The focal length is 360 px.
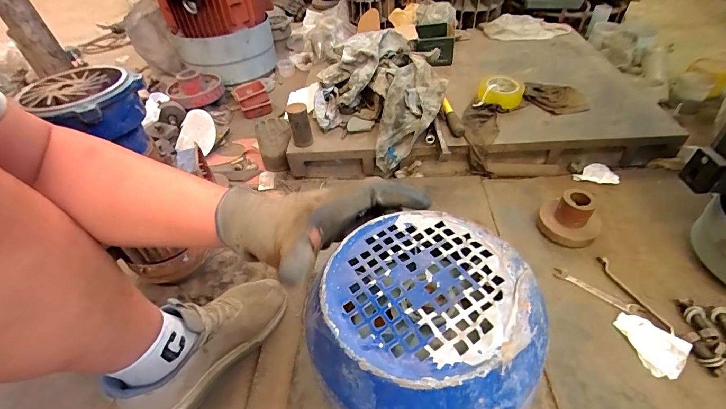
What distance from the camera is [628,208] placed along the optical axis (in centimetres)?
81.0

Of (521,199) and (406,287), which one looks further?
(521,199)

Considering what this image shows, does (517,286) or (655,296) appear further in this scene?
(655,296)

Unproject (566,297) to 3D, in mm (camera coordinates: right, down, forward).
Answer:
(382, 174, 666)

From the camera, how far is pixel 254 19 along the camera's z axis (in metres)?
1.33

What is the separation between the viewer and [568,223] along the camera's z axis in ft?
2.41

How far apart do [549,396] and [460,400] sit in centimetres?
46.8

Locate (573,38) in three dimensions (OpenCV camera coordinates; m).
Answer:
(0.745, -0.584, 1.256)

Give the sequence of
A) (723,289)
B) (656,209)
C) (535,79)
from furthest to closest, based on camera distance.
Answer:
(535,79)
(656,209)
(723,289)

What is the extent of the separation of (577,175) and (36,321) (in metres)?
1.02

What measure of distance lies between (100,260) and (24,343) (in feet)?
0.29

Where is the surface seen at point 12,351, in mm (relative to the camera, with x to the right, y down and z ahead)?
(-285, 119, 289)

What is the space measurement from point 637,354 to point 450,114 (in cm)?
63.2

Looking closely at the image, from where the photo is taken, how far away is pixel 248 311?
611 millimetres

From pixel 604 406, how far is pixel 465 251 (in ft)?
1.59

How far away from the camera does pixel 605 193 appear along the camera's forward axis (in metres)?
0.85

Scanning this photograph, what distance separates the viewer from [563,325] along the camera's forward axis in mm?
631

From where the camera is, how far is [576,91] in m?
1.00

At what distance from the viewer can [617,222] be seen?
77.2 cm

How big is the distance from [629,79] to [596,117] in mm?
328

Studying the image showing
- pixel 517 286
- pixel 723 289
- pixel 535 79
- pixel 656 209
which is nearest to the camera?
pixel 517 286

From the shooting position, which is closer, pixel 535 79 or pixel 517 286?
pixel 517 286

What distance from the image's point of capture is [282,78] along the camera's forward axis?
1426 millimetres
